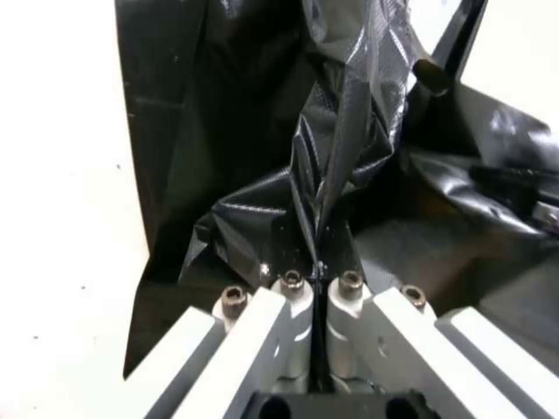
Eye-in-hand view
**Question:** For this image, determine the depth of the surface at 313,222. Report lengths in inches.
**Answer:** It's roughly 3.5 inches from the lens.

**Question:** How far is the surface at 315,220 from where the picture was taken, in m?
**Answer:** 0.088 metres.

